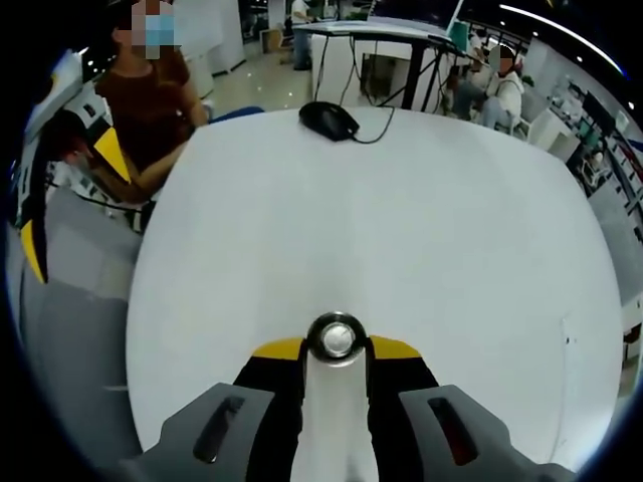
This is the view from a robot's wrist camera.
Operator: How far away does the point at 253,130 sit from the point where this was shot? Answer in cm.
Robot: 31.0
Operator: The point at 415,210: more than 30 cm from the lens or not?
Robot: No.
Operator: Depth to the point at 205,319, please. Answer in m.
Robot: 0.168
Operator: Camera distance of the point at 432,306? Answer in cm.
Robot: 17.6
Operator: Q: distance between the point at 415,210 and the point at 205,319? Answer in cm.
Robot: 24.9
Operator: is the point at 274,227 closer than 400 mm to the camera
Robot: Yes.
